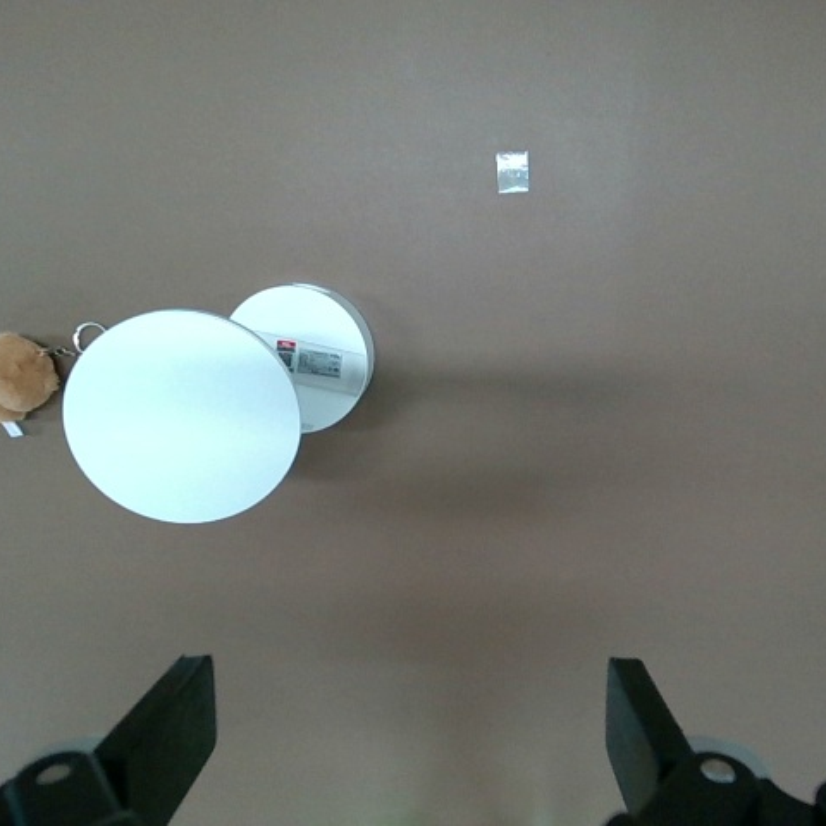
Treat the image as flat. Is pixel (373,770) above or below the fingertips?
Below.
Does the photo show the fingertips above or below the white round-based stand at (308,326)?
Below.
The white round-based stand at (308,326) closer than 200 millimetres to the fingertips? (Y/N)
N.
